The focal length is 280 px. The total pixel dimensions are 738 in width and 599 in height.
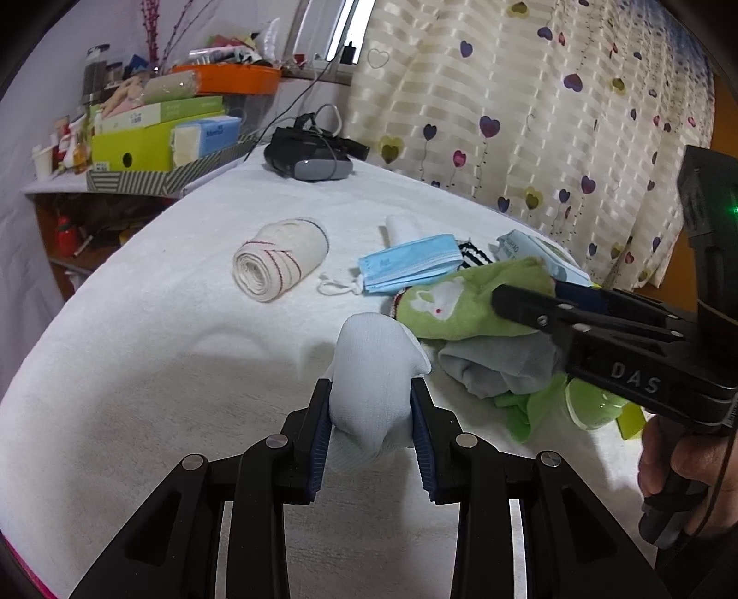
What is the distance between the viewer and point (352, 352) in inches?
4.21

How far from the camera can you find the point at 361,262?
0.766 feet

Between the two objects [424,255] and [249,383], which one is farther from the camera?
[424,255]

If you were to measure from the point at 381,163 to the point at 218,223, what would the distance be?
1.713 feet

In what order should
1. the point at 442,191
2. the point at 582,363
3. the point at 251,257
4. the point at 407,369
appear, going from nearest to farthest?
1. the point at 582,363
2. the point at 407,369
3. the point at 251,257
4. the point at 442,191

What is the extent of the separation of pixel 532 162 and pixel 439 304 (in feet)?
2.526

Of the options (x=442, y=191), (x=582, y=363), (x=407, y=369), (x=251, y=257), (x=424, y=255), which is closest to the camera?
(x=582, y=363)

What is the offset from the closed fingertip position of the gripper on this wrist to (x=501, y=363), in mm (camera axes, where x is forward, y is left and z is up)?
(34, -85, 3)

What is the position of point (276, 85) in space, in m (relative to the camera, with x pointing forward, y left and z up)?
(0.564, 0.252, 0.624)

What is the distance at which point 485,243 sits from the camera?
40.7 cm

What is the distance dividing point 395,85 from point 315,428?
2.386 ft

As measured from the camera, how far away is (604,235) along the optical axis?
0.746 meters

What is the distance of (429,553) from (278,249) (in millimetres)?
200

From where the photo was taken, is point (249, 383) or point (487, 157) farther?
point (487, 157)

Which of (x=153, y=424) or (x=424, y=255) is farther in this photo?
(x=424, y=255)

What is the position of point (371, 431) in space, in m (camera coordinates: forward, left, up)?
(0.095, -0.001, -0.042)

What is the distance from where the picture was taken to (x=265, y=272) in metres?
0.177

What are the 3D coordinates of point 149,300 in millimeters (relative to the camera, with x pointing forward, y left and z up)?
(164, 161, 9)

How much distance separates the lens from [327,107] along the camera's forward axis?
24.91 inches

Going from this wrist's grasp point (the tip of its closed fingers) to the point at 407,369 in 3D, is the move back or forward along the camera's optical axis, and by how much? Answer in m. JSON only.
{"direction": "back", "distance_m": 0.021}

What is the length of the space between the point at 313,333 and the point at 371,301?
0.062 m

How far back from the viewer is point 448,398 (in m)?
0.179

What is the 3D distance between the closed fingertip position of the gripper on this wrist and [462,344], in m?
0.082

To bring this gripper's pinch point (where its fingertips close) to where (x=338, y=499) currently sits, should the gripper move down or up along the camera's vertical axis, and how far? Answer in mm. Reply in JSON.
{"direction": "down", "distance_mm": 55}

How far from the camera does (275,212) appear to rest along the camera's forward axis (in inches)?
11.88

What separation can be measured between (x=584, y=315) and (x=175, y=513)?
0.512 feet

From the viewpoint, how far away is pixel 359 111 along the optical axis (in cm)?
52.7
